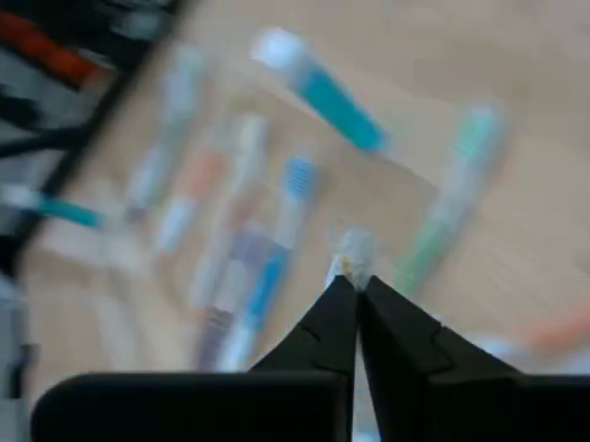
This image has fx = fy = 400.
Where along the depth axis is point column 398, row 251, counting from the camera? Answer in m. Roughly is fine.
Its depth is about 0.22 meters.
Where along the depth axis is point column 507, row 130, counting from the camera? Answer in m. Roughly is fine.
Its depth is about 0.21 meters.
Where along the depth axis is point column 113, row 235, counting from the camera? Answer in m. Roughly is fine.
Its depth is about 0.47 meters.
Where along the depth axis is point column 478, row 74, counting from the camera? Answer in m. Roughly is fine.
Its depth is about 0.23 meters.
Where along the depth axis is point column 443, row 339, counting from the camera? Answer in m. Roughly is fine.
Its depth is about 0.07 meters.
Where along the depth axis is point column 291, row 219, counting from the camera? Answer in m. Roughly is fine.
Its depth is about 0.29 meters.
